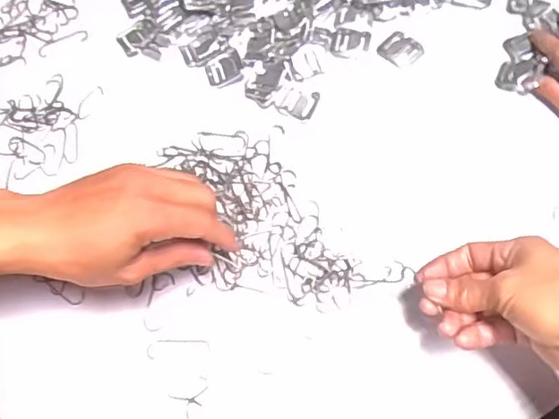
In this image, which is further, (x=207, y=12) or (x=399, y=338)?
(x=207, y=12)

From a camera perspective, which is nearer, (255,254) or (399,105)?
(255,254)

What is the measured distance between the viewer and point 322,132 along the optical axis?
494 millimetres

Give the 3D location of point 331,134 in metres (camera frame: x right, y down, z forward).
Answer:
(0.043, -0.062, 0.493)

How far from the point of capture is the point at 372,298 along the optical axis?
1.415 ft

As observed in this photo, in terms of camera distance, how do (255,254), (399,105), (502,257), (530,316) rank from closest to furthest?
(530,316), (502,257), (255,254), (399,105)

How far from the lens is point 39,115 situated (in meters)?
0.524

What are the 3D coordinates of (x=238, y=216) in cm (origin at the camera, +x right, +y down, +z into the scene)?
(-3.2, 0.5, 46.9)

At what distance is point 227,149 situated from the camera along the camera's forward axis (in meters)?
0.495

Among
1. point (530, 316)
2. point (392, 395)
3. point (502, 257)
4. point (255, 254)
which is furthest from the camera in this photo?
point (255, 254)

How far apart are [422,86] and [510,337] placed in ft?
0.764

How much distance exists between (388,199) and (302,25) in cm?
17.3

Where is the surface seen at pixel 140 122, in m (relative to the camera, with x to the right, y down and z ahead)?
(-0.120, -0.075, 0.517)

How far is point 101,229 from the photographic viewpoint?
0.349 m

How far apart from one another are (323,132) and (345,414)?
22.1 cm

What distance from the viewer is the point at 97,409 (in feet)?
1.381

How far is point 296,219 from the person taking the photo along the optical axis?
463mm

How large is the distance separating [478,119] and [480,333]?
20.1cm

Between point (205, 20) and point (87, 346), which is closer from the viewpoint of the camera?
point (87, 346)

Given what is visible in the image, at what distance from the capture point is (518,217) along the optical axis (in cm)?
45.1

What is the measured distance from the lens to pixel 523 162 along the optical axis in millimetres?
469

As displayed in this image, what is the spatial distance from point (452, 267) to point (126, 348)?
0.236 m

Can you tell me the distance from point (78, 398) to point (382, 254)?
0.794 feet
